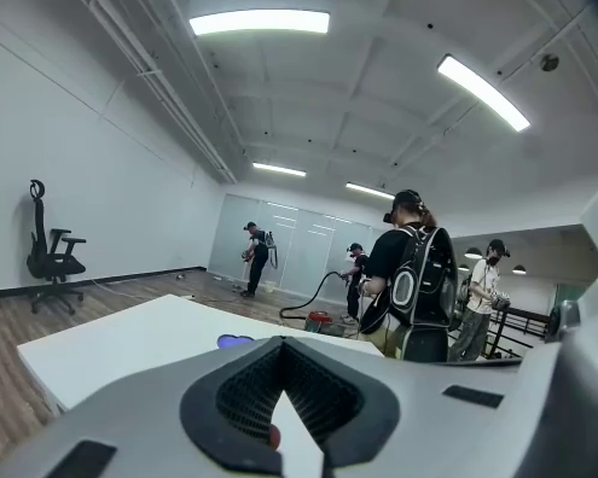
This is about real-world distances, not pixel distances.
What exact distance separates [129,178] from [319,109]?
330.6 centimetres

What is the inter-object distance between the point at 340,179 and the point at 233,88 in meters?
3.531

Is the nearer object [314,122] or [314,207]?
[314,122]

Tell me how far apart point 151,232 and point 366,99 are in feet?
13.790

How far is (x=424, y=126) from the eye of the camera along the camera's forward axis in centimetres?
264.9

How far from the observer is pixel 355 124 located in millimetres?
3180

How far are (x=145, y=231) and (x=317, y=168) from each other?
4.321 meters

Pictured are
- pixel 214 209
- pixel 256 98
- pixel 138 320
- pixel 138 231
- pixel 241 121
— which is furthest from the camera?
pixel 214 209

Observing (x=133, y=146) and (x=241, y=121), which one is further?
(x=241, y=121)

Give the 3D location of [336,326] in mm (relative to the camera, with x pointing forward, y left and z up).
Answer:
(1861, -423, -953)

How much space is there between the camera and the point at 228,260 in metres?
4.645

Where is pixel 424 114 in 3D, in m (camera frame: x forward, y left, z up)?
(2.403, -2.080, 2.050)

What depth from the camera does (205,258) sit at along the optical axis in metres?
4.602

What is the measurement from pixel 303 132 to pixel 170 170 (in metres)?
2.805

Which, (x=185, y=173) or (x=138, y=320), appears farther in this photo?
(x=185, y=173)

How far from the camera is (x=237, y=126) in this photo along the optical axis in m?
3.776

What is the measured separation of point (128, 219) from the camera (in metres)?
2.022

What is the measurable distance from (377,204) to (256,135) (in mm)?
3728

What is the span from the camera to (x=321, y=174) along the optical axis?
5.132 metres

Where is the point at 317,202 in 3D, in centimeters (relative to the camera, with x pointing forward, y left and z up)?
(502.4, -50.6, 102.2)

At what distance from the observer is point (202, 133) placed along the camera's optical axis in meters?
2.625

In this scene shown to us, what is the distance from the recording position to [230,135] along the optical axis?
374.6cm

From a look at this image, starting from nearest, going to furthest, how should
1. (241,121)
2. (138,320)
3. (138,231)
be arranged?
1. (138,320)
2. (138,231)
3. (241,121)
